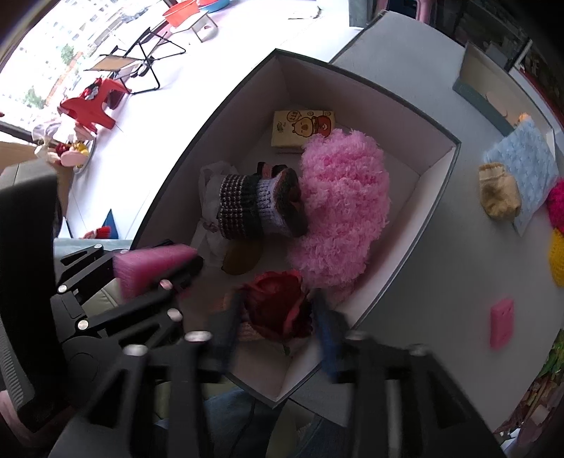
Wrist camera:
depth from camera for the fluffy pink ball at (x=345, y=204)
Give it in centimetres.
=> 15.2 centimetres
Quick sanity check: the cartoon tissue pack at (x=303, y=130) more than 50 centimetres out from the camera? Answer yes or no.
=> no
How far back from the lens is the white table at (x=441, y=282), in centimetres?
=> 20.1 centimetres
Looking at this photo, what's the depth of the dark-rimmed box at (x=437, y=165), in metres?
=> 0.158 metres
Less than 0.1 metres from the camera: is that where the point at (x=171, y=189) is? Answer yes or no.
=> no
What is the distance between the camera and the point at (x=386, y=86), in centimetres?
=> 22.5 centimetres
